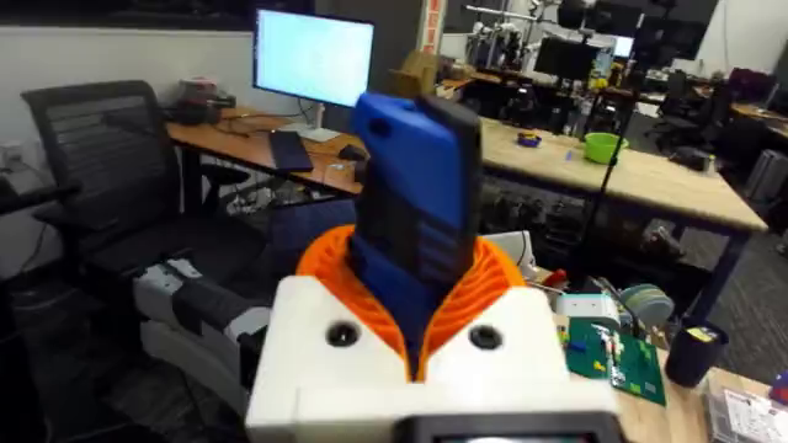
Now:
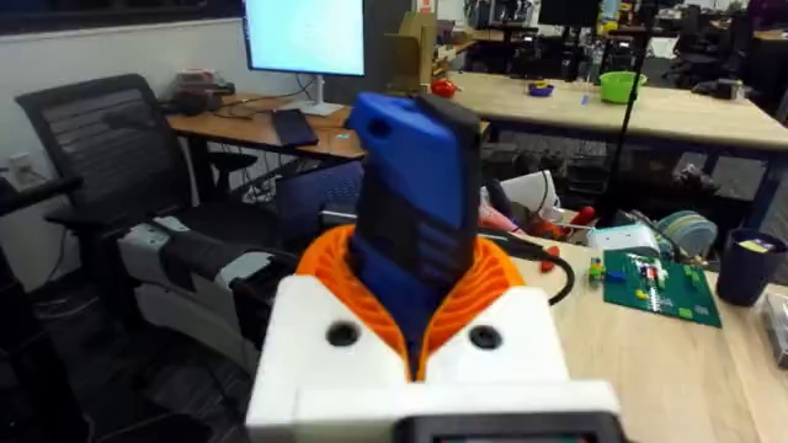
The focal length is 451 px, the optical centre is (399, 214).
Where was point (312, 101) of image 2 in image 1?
[310, 125]
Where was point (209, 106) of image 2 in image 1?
[209, 117]
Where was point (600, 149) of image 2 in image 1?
[578, 200]
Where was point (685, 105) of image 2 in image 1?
[660, 172]
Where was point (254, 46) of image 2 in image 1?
[261, 65]
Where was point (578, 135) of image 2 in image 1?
[558, 188]
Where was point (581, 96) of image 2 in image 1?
[566, 151]
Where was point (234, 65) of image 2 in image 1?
[238, 80]
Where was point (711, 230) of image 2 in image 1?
[668, 305]
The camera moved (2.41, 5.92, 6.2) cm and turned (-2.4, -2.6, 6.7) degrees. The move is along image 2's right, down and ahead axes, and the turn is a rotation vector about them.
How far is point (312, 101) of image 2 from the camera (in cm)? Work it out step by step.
Same point in image 1: (310, 125)
Lens distortion: small
With the camera's turn undone = (310, 125) rotated by (2.4, 2.6, -6.7) degrees = (320, 116)
Disparity in y = 116 - 101 = 15 px
Pixels from centre = 116 - 214 = -98 px
Depth = (focal length * move down - pixels from centre * move ahead) / disparity = (451 * 5.92 - (-98) * 6.2) / 15 = (2669.92 - (-607.6)) / 15 = 3277.52 / 15 = 218.5 cm
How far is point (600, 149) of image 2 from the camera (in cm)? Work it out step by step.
Same point in image 1: (578, 200)
Lens distortion: small
With the camera's turn undone = (578, 200) rotated by (2.4, 2.6, -6.7) degrees = (599, 158)
Disparity in y = 158 - 149 = 9 px, too small to triangulate
Depth by eye: about 318.7 cm
